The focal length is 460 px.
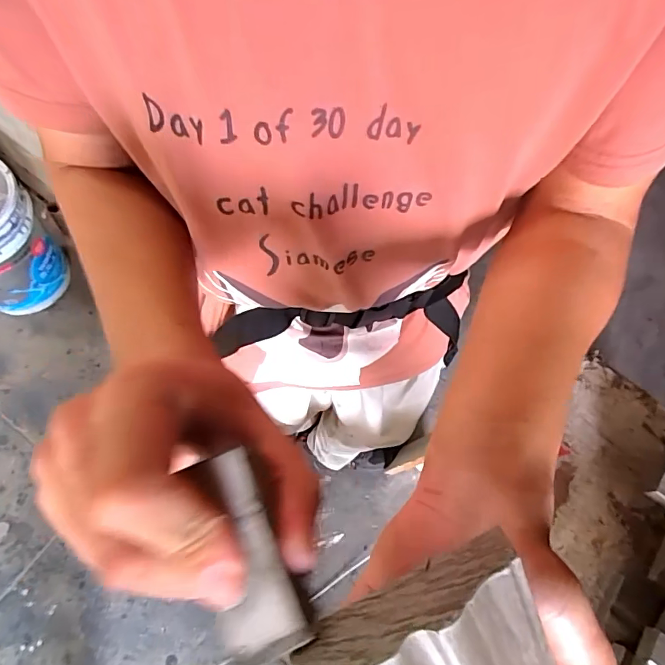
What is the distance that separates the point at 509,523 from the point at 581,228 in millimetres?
193

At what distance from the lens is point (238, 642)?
5.09 inches

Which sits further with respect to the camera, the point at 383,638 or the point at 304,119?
the point at 304,119

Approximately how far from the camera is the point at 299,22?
0.627ft

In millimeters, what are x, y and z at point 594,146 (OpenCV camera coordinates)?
(144, -101, 251)

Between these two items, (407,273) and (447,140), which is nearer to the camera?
(447,140)

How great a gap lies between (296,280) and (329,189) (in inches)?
3.42

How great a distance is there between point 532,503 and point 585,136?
0.654 ft

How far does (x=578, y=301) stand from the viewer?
26.2 centimetres

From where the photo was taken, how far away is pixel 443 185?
0.877ft

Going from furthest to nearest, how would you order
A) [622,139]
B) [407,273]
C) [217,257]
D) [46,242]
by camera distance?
[46,242] → [407,273] → [217,257] → [622,139]

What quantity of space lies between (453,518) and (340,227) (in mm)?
183

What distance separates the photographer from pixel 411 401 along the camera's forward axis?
24.91 inches

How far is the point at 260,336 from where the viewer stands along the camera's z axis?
1.385ft

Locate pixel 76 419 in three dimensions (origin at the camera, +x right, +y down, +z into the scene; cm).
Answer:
(-8.3, 2.8, 14.9)

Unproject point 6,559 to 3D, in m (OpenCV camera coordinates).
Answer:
(-0.857, 0.600, 1.194)

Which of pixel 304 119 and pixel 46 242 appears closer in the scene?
pixel 304 119

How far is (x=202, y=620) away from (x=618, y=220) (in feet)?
4.536

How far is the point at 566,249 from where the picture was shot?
276 mm

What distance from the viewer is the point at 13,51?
0.253 metres

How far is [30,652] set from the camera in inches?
44.92

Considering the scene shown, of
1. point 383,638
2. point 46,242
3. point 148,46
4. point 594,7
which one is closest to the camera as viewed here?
point 383,638

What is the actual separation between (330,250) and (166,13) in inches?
5.95
